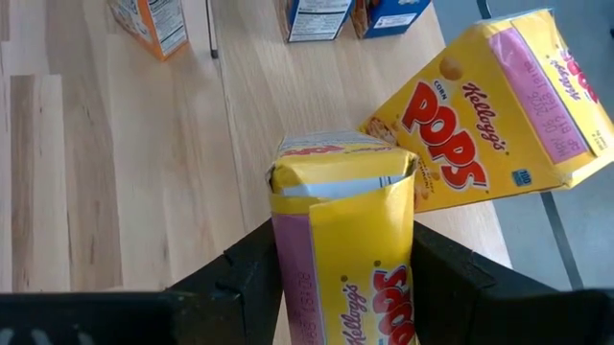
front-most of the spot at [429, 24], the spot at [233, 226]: The spot at [429, 24]
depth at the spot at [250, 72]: 224 mm
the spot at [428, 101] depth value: 160 mm
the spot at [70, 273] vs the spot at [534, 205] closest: The spot at [70, 273]
